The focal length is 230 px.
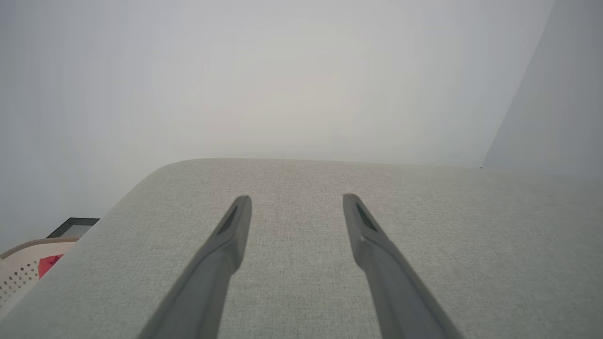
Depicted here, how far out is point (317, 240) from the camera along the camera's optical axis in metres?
0.277

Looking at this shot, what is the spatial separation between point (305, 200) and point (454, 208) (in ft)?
0.726

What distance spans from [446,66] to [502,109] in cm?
23.4

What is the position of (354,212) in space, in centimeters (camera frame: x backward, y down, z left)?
(-9.2, 1.3, -2.1)

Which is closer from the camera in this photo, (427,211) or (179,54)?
(427,211)

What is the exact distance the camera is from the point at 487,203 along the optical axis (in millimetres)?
355

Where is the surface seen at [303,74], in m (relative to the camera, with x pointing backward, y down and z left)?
(-0.587, -0.270, -0.003)

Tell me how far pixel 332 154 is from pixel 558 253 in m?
0.512

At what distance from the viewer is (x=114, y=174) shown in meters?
0.708

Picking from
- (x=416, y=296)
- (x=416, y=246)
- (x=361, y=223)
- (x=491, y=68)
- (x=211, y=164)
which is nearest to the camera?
(x=416, y=296)

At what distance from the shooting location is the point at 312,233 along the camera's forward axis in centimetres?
28.6

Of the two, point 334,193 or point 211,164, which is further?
point 211,164

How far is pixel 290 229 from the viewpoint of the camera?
292mm

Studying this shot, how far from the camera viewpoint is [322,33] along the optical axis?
0.545 meters

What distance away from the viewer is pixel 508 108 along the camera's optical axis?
0.651 metres

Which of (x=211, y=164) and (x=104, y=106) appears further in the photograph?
(x=104, y=106)

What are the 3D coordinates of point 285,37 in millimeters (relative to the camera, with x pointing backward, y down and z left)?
(-547, -340, 39)

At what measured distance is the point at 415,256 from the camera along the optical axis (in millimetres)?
260

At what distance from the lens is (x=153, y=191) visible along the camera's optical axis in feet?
1.248

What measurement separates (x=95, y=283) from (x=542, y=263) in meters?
0.501

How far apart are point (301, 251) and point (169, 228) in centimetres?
17.7

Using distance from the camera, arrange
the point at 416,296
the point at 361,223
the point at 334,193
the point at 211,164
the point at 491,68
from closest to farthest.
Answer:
the point at 416,296
the point at 361,223
the point at 334,193
the point at 211,164
the point at 491,68

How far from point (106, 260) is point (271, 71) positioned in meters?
0.513
